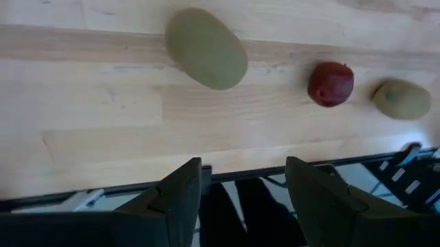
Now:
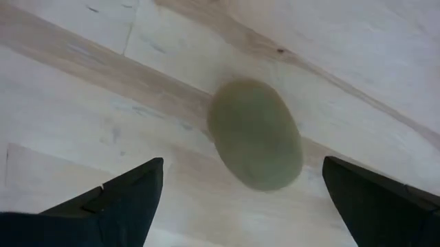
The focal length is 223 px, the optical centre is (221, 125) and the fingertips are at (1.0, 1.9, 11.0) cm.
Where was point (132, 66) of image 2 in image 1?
[98, 35]
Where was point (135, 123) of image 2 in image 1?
[121, 80]
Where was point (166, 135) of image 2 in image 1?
[147, 80]
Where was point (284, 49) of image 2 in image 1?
out of view
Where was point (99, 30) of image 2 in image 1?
[57, 15]
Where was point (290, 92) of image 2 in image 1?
[220, 7]
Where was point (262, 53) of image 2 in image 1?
out of view
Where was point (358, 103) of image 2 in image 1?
out of view
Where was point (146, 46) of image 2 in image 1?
[100, 15]
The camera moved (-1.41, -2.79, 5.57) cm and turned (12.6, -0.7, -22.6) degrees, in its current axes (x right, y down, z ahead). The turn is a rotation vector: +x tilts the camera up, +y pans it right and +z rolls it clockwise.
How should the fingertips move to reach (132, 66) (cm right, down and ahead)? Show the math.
In image 1: (98, 35)
Lens distortion: small, but the point shifts too little to triangulate reliably
Depth ≈ 14.0 cm
Right of the camera = (x - centre x) × depth / focal length = (132 - 221) × 14.0 / 223 = -5.6 cm
Down from the camera = (y - centre y) × depth / focal length = (66 - 125) × 14.0 / 223 = -3.7 cm
Offset = (right, down, depth) - fingertips = (-5.6, -3.7, 14.0) - (1.0, 1.9, 11.0) = (-6.6, -5.6, 3.0) cm
Would the fingertips close on that exact spot? no
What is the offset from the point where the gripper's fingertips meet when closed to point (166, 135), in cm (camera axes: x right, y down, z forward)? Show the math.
In image 1: (147, 80)
Lens distortion: small
Without the rotation = (147, 80) rotated by (-12.6, 0.7, 22.6) degrees = (165, 105)
Shift in y = 105 - 135 = -30 px
Pixels from centre = 105 - 125 = -20 px
Depth = (focal length × move down - pixels from centre × move ahead) / shift = (223 × (-2.79) - (-20) × 5.57) / (-30) = (-622.17 - (-111.4)) / (-30) = -510.77 / (-30) = 17.0 cm
Right of the camera = (x - centre x) × depth / focal length = (166 - 221) × 17.0 / 223 = -4.2 cm
Down from the camera = (y - centre y) × depth / focal length = (135 - 125) × 17.0 / 223 = 0.8 cm
Offset = (right, down, depth) - fingertips = (-4.2, 0.8, 17.0) - (1.0, 1.9, 11.0) = (-5.2, -1.1, 6.0) cm
Would the fingertips close on that exact spot? no
